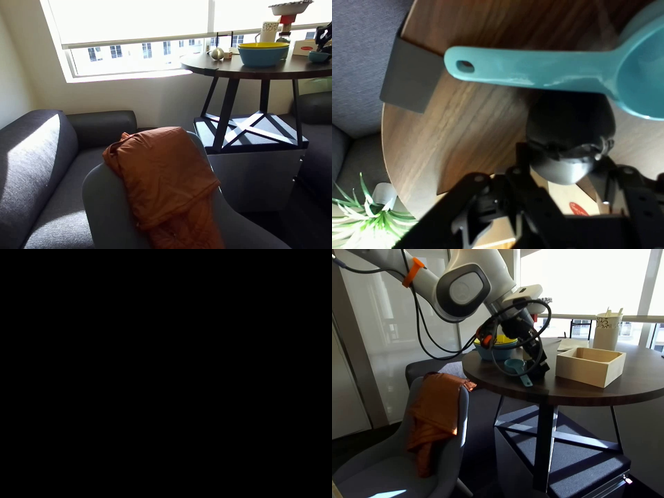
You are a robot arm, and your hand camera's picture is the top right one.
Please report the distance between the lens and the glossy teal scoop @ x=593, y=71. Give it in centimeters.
11.4 cm
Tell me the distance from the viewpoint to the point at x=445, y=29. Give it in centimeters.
12.9 cm
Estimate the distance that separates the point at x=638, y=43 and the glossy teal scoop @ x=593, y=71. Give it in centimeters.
2.1 cm
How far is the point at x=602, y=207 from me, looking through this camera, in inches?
11.7 in
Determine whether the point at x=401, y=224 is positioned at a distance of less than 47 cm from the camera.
nope
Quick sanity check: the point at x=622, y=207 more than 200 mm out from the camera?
nope
